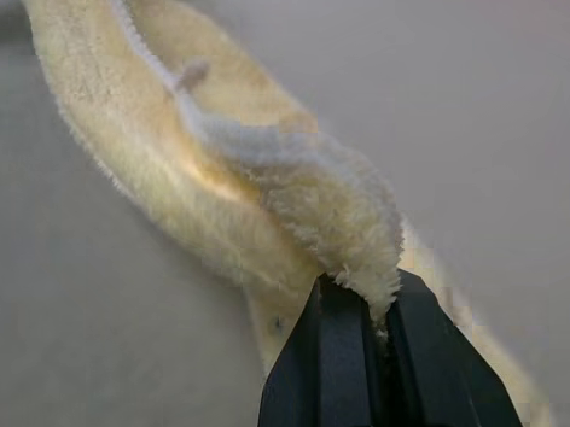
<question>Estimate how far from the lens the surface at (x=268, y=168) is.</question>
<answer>0.083 m</answer>
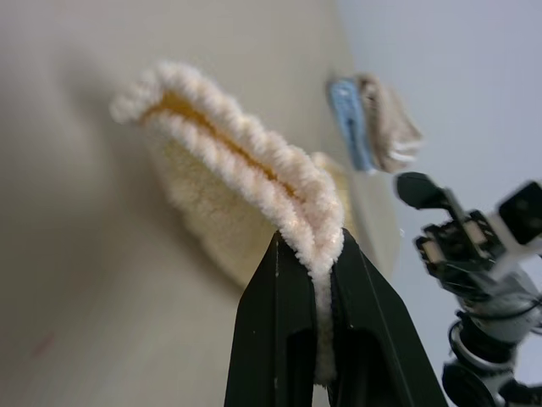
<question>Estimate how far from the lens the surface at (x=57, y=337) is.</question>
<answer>0.120 m</answer>
